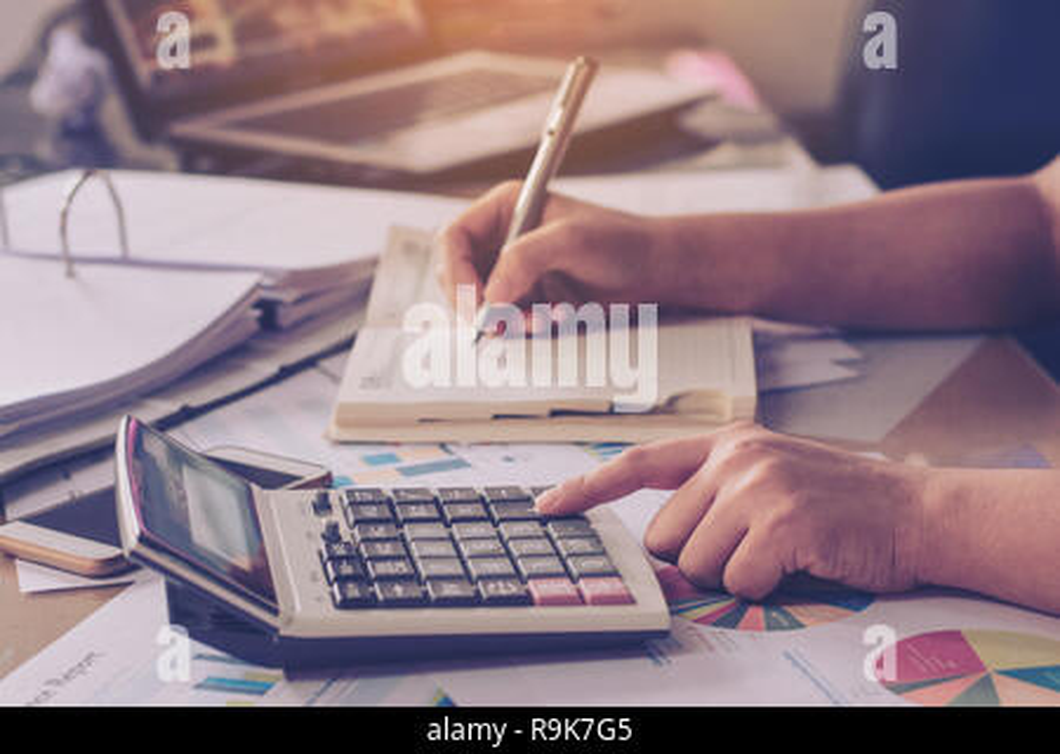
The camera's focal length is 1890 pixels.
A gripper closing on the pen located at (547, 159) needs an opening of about 11 mm.
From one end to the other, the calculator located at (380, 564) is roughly 180 mm.
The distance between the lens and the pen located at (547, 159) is 838 mm.
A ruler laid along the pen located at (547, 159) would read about 136 mm.
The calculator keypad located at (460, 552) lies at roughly 633 mm from the camera.
